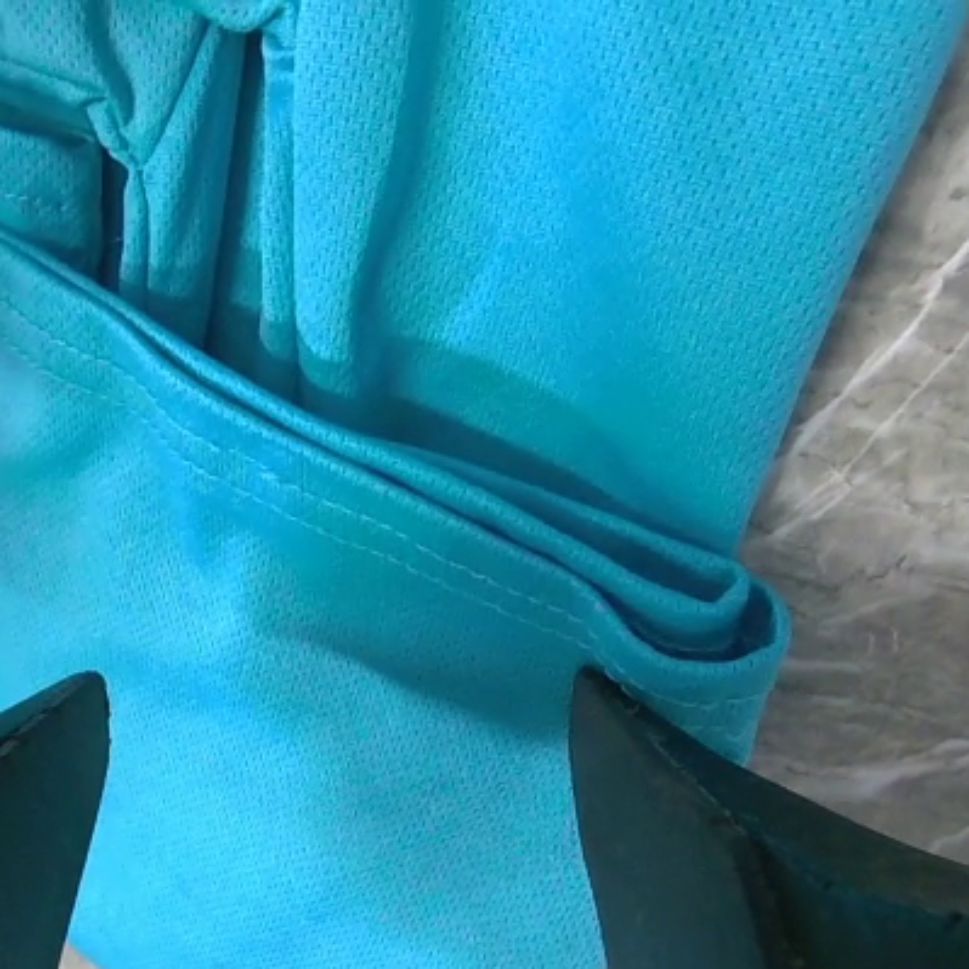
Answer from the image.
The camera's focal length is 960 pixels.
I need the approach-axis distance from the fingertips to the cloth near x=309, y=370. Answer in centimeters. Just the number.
3

